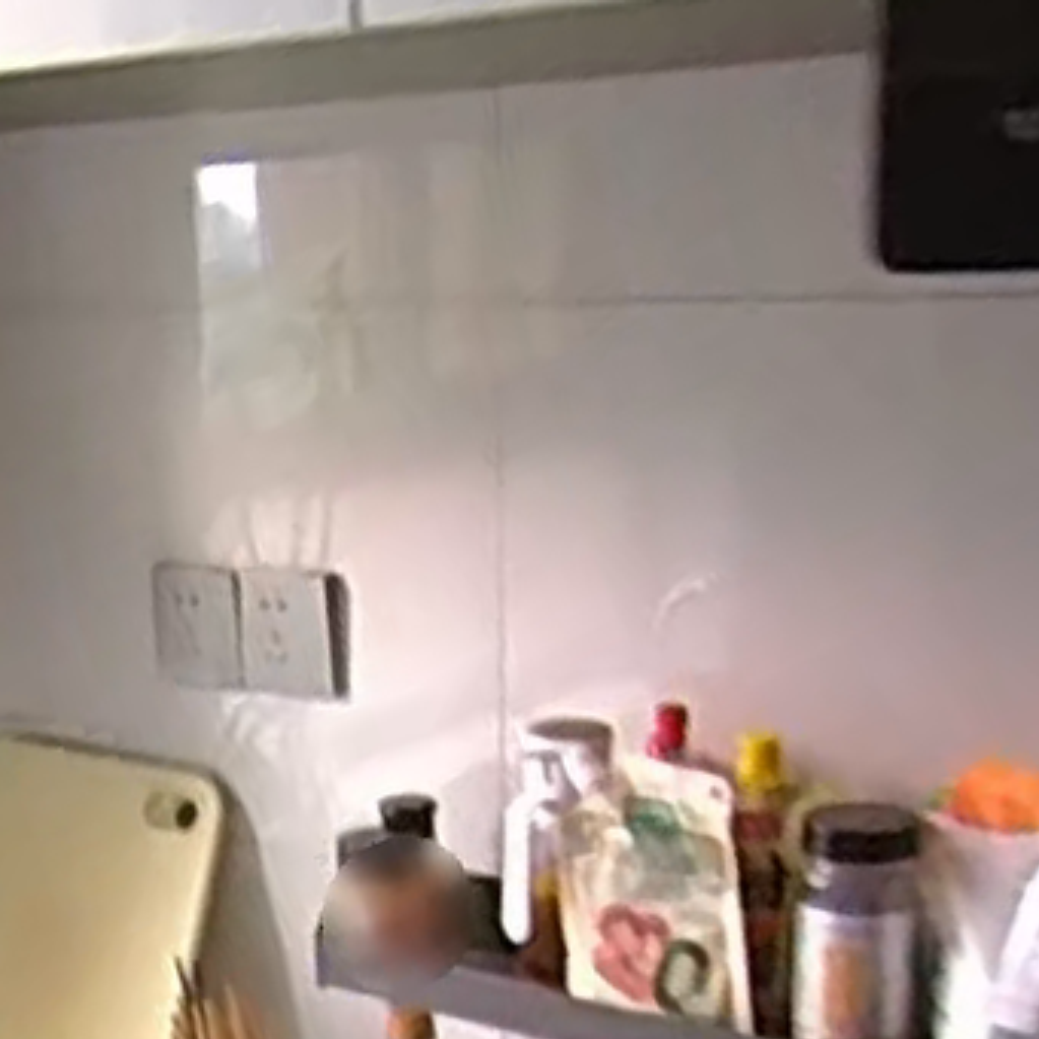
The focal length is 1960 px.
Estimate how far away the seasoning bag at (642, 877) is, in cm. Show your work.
Edges: (639, 753), (660, 1014)
Physical span ~ 15.6 cm
Span in pixels = sqrt((660 - 639)**2 + (1014 - 753)**2) = 262 px
Depth = focal length * physical span / span in pixels = 1960 * 15.6 / 262 = 116.7 cm
